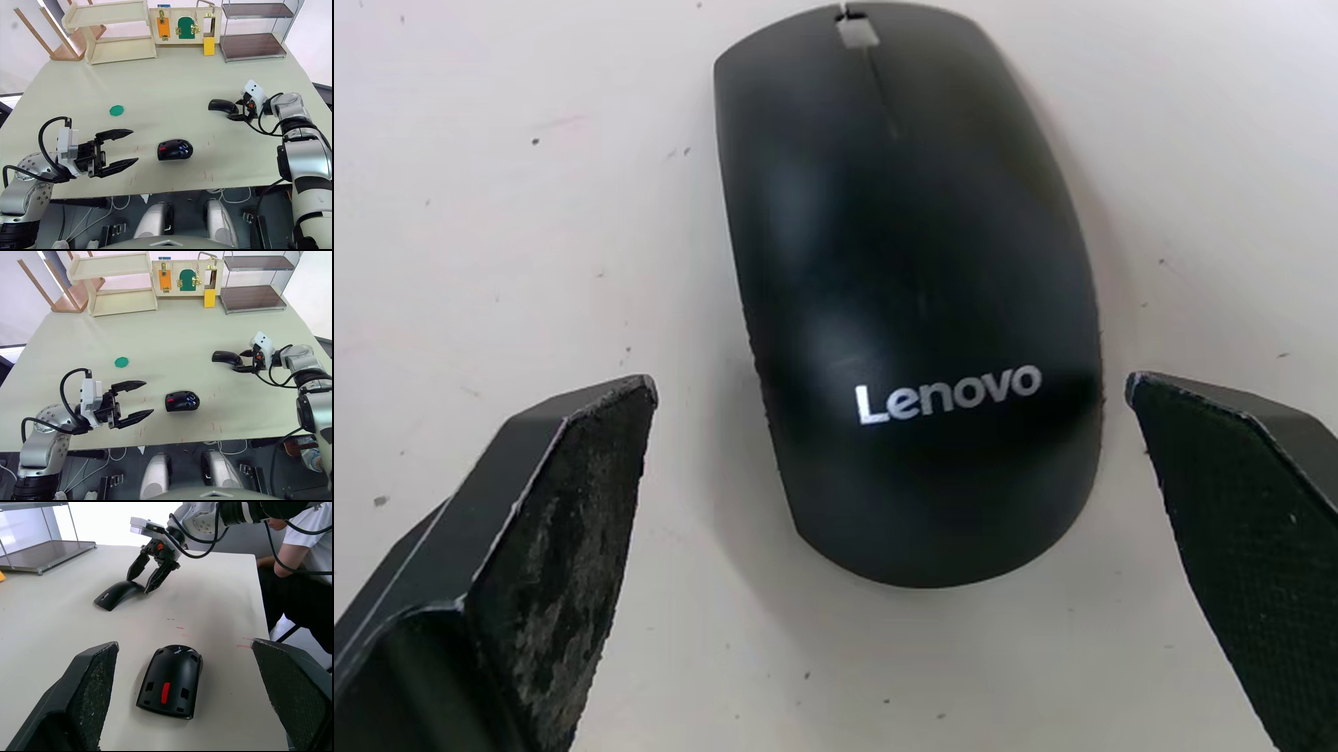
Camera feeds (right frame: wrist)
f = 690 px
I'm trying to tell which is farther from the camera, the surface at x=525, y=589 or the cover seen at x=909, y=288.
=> cover seen at x=909, y=288
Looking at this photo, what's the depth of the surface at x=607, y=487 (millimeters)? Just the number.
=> 81
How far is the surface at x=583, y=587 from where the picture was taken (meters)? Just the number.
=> 0.071
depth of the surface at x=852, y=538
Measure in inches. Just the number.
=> 4.0
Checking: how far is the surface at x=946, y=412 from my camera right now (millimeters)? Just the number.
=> 96
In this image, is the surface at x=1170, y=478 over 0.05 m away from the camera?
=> yep
